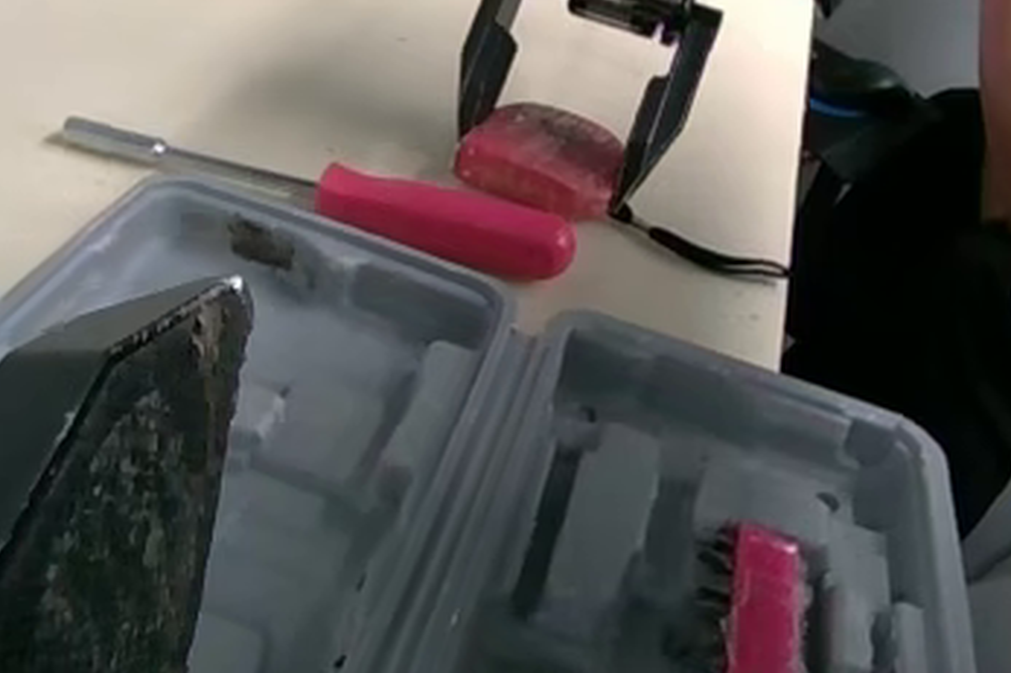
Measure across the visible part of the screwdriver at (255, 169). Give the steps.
Actual span ~ 17.7 cm
Edge pixels: (70, 117), (573, 258)
Apparent span = sqrt((573 - 70)**2 + (258 - 117)**2) = 522 px
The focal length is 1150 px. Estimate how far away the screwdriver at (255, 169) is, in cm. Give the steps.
Depth = focal length * actual span / apparent span = 1150 * 17.7 / 522 = 39.0 cm
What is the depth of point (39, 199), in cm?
34.9
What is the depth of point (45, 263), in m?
0.294
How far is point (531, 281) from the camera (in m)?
0.378
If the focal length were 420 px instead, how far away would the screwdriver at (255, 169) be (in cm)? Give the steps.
Depth = focal length * actual span / apparent span = 420 * 17.7 / 522 = 14.2 cm
